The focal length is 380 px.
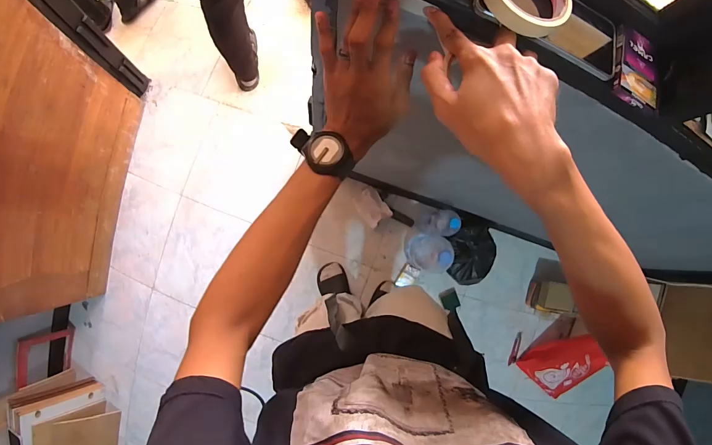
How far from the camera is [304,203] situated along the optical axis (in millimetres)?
398

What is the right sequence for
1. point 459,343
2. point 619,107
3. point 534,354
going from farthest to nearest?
point 534,354
point 459,343
point 619,107

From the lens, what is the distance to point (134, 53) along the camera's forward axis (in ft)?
4.617

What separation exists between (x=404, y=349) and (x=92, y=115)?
116.9 cm

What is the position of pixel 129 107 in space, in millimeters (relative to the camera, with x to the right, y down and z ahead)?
(-889, -422, 1246)

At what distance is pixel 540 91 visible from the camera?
25.8 centimetres

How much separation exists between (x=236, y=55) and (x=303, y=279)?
837 millimetres

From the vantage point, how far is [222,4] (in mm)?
945

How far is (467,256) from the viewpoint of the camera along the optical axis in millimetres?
1375

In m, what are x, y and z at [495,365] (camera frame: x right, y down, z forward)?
(0.578, 0.620, 1.464)

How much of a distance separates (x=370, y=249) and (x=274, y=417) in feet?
3.652

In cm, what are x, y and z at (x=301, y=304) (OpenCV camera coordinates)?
(-20.4, 30.7, 139.1)

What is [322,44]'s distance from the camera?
387 millimetres

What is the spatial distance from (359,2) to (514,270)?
4.444 feet

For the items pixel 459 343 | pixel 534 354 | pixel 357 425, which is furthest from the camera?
pixel 534 354

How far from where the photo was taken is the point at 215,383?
11.42 inches

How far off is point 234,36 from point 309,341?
1018mm

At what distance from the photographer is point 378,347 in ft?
1.676

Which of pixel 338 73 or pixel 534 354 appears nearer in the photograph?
pixel 338 73

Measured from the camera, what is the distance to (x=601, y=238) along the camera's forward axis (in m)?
0.264

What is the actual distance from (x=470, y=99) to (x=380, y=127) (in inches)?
6.13

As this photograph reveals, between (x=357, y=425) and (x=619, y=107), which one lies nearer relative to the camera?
(x=357, y=425)
